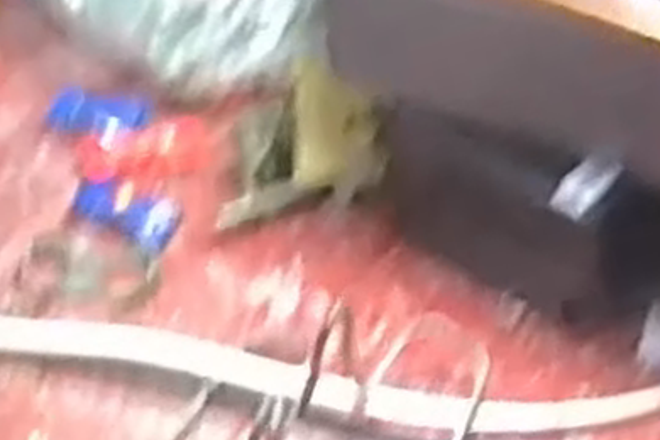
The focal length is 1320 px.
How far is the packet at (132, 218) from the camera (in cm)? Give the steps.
Edges: (80, 184), (174, 235)
Physical size ≈ 3.5 cm
Size in pixels = sqrt((174 - 80)^2 + (235 - 184)^2) = 107 px
Depth = focal length * physical size / size in pixels = 1320 * 3.5 / 107 = 43.2 cm
